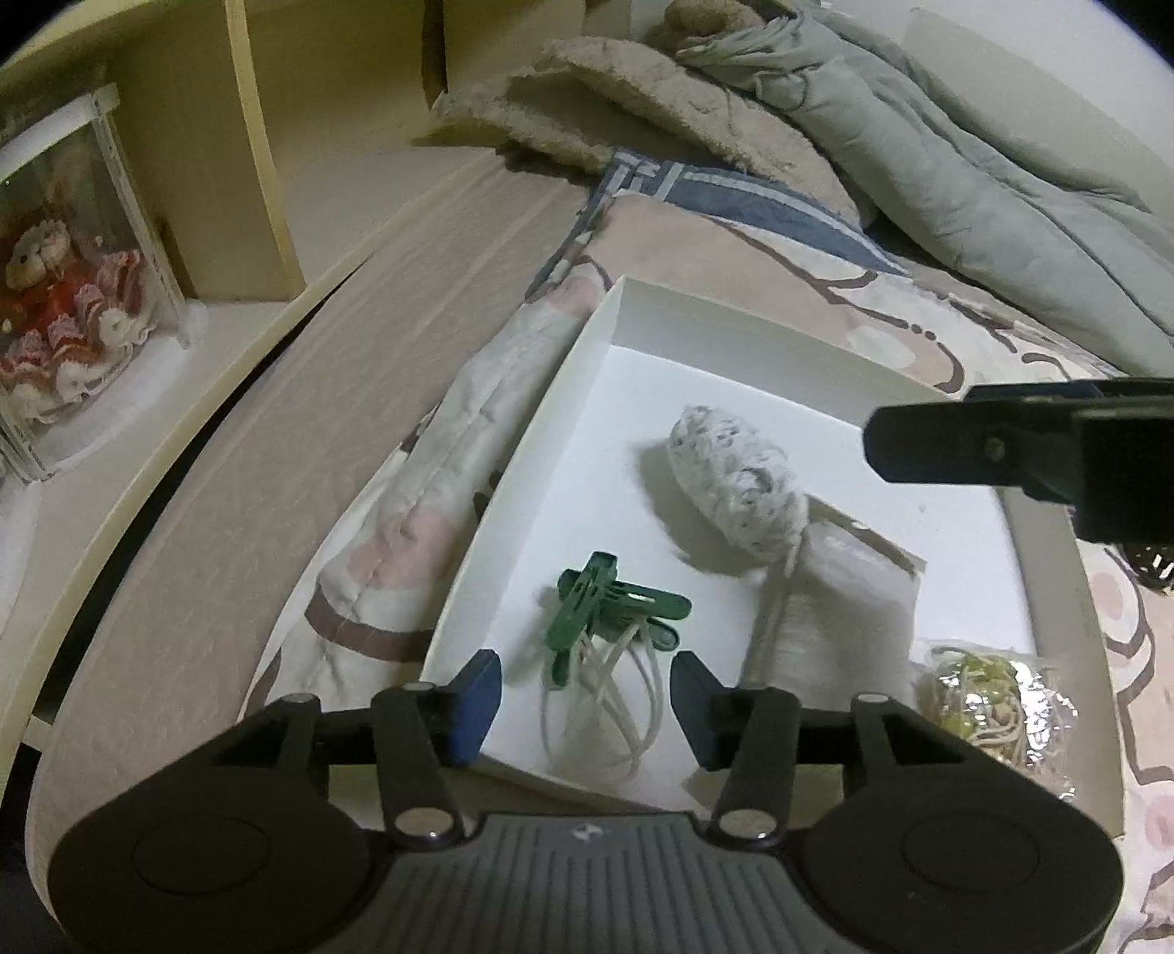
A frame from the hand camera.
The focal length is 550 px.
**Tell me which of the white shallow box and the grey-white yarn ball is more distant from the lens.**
white shallow box

